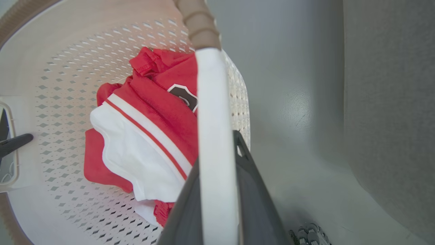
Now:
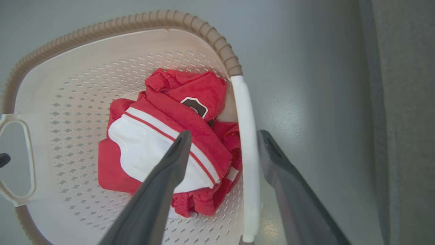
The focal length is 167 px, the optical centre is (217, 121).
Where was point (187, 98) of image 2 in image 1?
moved
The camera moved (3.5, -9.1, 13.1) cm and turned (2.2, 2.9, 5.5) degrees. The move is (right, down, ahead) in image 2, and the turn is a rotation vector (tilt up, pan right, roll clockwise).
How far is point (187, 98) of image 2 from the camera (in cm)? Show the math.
Same point in image 1: it moved, so can't triangulate
Depth by eye ≈ 18.9 cm
